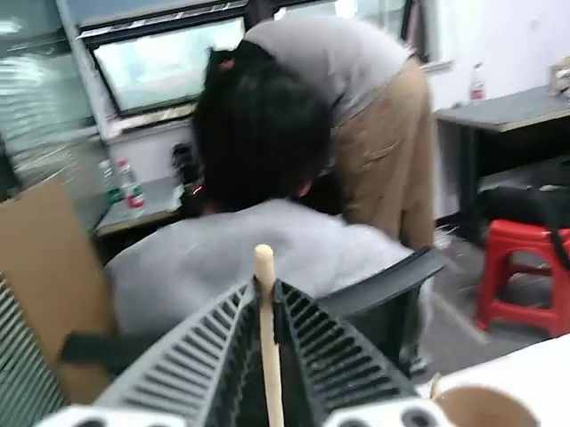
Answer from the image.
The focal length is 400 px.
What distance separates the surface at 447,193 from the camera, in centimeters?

250.0 cm

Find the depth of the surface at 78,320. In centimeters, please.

119.4 cm

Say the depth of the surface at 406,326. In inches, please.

24.5 in

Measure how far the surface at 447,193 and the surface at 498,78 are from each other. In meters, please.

0.724 m

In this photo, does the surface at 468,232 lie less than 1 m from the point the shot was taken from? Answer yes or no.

no

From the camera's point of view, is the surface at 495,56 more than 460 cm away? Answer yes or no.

no

